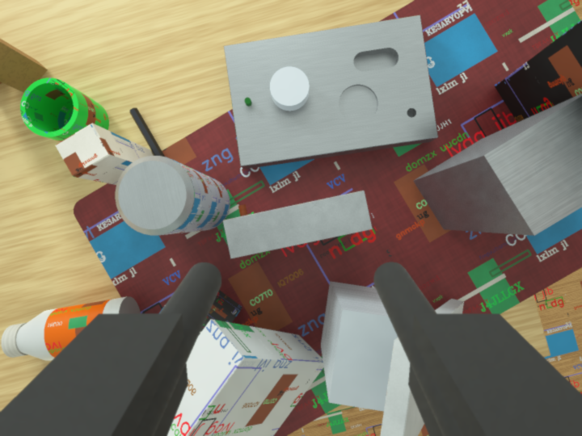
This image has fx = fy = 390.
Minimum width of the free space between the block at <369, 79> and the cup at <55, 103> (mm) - 128 millimetres
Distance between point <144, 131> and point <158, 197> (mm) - 158 millimetres
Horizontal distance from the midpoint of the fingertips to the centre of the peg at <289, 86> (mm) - 145 millimetres
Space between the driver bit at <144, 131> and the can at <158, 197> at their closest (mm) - 28 millimetres
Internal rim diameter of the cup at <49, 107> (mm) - 43 millimetres
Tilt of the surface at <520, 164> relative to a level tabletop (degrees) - 0°
